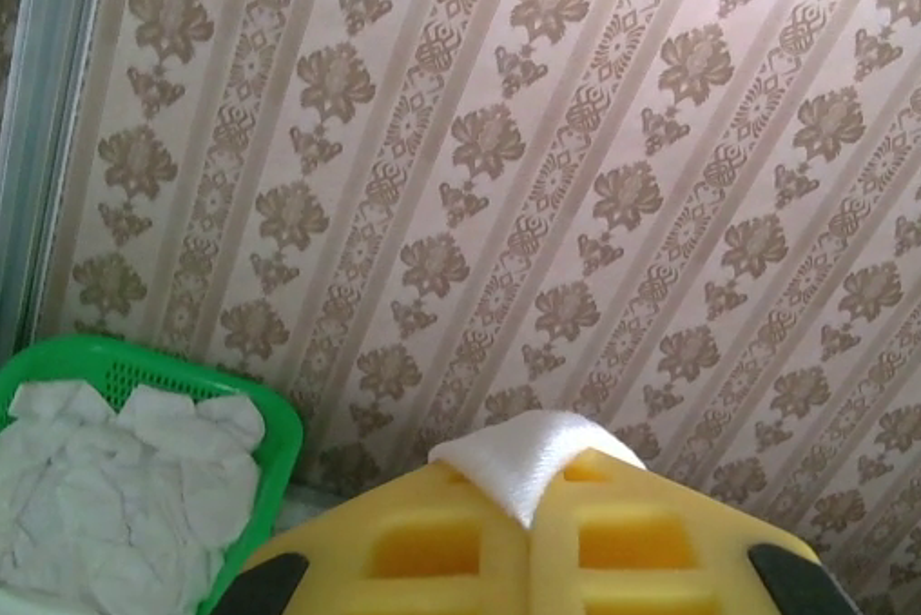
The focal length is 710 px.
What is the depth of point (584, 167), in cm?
64.9
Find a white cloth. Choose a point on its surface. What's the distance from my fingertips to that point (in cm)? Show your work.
Where the fingertips would meet: pixel (527, 470), depth: about 9.4 cm
White cloth: pixel (106, 510), depth: about 60.9 cm
Ahead = object depth - fingertip depth = 60.9 - 9.4 = 51.5 cm
Right of the fingertips: about -35.7 cm
Down from the fingertips: about 22.6 cm
Straight-line distance = sqrt(ahead^2 + right^2 + down^2) = sqrt(51.5^2 + (-35.7)^2 + 22.6^2) = 66.6 cm
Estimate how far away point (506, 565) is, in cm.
6.2
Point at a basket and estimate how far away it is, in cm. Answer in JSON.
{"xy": [115, 365], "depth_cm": 68.6}
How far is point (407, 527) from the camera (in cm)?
7.2
